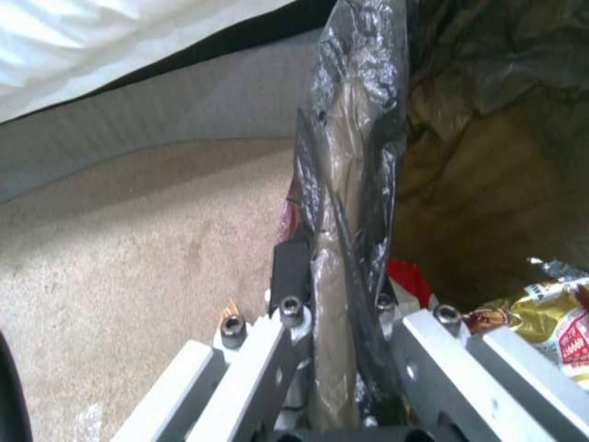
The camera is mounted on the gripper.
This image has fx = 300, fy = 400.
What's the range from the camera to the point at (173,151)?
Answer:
70.2 centimetres
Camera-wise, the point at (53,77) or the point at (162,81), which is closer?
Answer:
the point at (53,77)
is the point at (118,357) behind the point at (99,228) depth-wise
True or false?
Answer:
false
